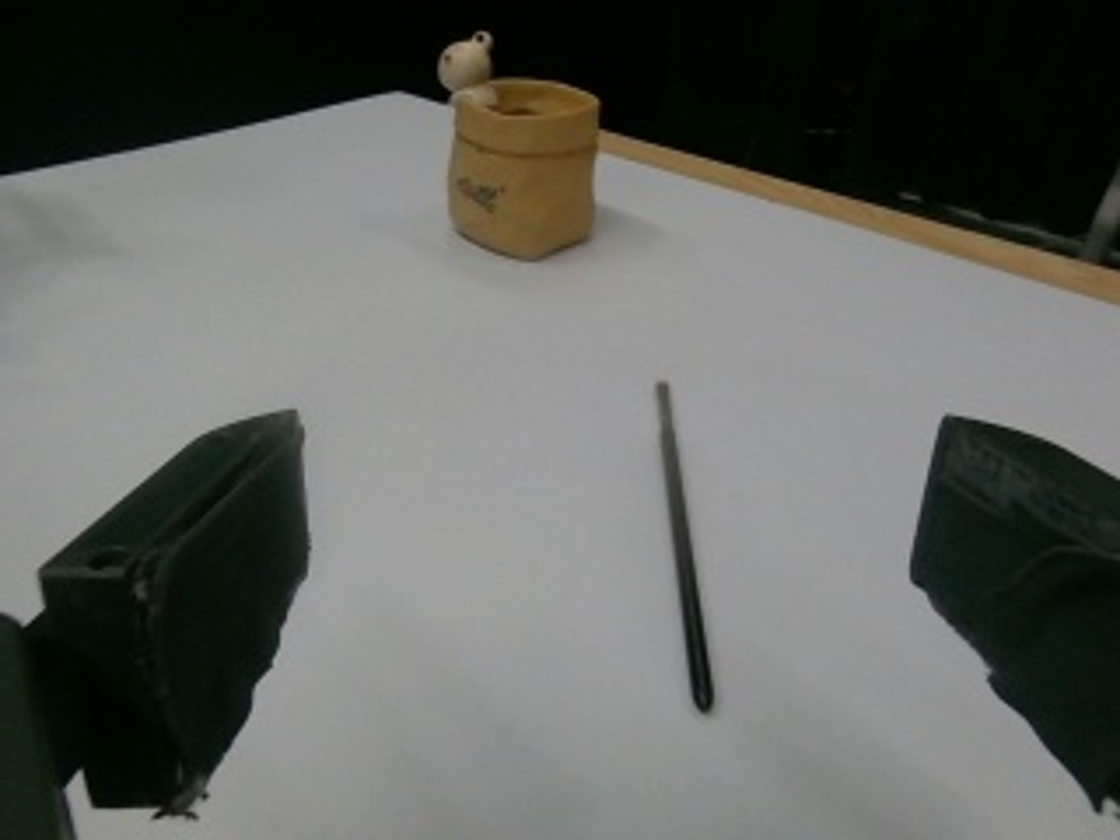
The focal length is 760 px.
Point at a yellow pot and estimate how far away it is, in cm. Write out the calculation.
Pixel: (523, 204)
Opposite edges: (449, 169), (593, 169)
Apparent size = 593 - 449 = 144 px
Real size ≈ 7.8 cm
Depth = focal length * real size / apparent size = 760 * 7.8 / 144 = 41.2 cm
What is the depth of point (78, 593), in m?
0.061
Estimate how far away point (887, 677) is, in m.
0.203
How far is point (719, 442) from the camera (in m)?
0.286
